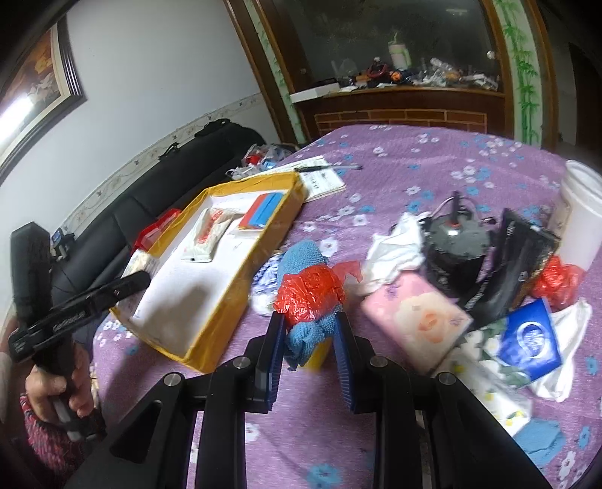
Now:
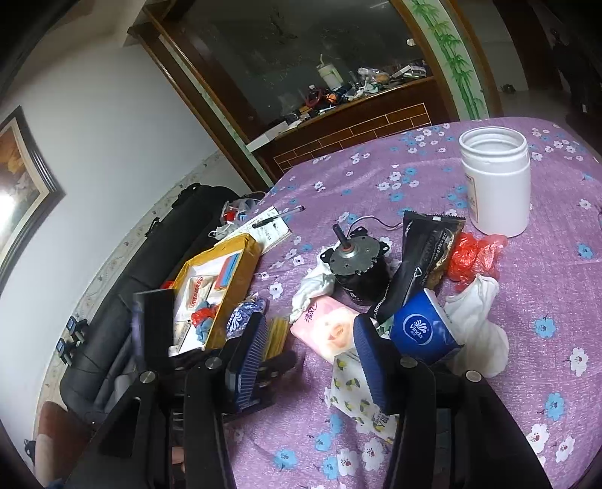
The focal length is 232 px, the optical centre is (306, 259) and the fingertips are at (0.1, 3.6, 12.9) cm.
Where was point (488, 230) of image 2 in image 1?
[569, 259]
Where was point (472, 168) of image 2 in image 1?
[575, 197]
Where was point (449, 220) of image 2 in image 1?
[547, 235]
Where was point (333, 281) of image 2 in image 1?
[426, 257]
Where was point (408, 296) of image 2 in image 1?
[509, 299]
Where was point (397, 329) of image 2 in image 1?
[511, 335]
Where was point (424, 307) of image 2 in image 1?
[541, 317]
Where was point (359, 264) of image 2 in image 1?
[467, 246]
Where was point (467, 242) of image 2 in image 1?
[557, 263]
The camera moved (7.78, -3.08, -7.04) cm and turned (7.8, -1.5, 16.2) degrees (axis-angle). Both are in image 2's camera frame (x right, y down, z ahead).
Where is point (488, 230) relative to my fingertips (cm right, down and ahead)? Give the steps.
Same point in image 1: (569, 259)
Lens distortion: too large to triangulate
Depth ≈ 20.4 cm
Right of the camera ≈ 20.9 cm
Down from the camera ≈ -3.3 cm
From the fingertips = (right, down, depth) - fingertips = (20.9, -3.3, 20.4) - (0.1, 3.6, 12.9) = (20.8, -6.9, 7.5) cm
Between the fingers? no
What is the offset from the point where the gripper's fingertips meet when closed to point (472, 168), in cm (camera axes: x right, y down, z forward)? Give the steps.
Same point in image 1: (575, 197)
Lens distortion: too large to triangulate
Depth ≈ 17.4 cm
Right of the camera ≈ 16.5 cm
Down from the camera ≈ -9.0 cm
From the fingertips = (right, down, depth) - fingertips = (16.5, -9.0, 17.4) - (0.1, 3.6, 12.9) = (16.4, -12.6, 4.5) cm
Between the fingers? no
